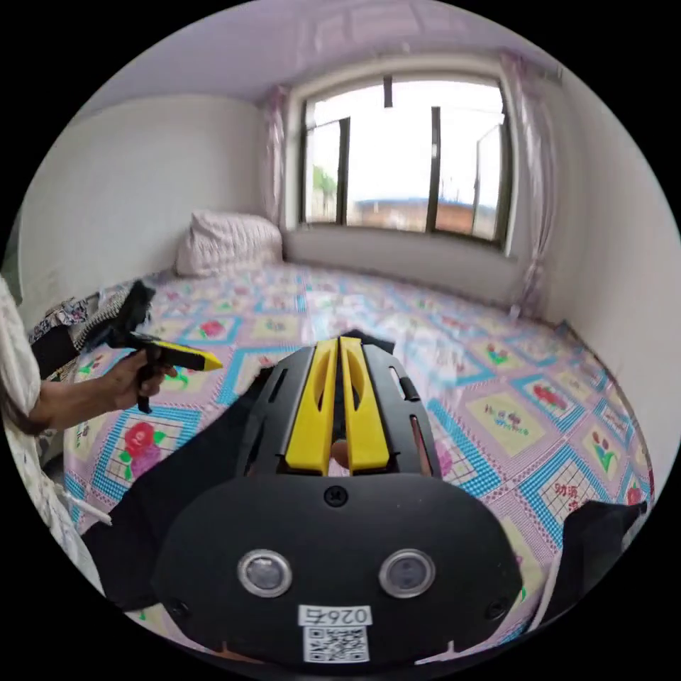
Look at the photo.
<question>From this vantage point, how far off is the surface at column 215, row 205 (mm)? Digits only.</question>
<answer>1470</answer>
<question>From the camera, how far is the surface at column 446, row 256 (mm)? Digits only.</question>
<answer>1217</answer>
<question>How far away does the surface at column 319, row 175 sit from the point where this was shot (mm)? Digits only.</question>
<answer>1585</answer>
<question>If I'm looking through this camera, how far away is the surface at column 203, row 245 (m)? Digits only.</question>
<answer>1.25</answer>
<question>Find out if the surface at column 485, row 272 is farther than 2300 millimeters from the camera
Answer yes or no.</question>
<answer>no</answer>
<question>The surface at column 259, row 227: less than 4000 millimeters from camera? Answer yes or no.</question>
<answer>yes</answer>
